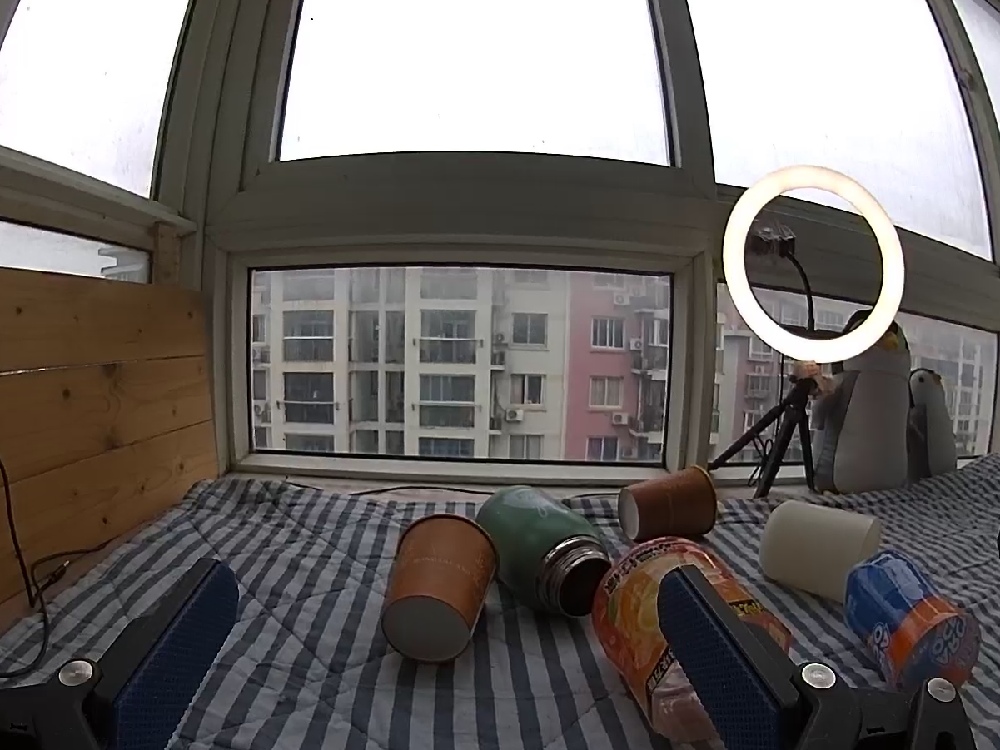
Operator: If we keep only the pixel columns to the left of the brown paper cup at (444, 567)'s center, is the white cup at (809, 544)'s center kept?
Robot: no
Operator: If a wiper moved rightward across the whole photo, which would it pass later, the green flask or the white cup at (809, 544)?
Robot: the white cup
